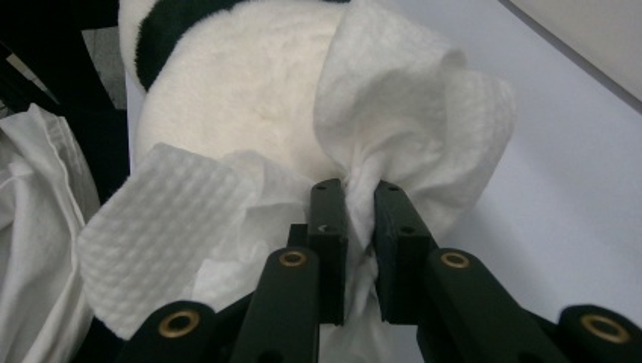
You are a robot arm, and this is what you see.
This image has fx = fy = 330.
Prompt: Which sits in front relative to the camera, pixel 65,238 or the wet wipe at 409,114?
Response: The wet wipe at 409,114.

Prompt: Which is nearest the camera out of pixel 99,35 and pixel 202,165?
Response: Pixel 202,165.

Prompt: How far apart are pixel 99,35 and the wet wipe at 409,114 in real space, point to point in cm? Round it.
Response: 192 cm.

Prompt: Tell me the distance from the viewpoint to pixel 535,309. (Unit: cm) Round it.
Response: 16 cm.

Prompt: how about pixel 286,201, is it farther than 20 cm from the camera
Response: No.

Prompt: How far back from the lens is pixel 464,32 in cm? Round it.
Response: 28 cm.

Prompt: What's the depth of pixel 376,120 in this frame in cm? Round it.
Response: 10 cm.

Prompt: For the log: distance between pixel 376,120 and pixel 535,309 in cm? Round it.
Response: 14 cm.

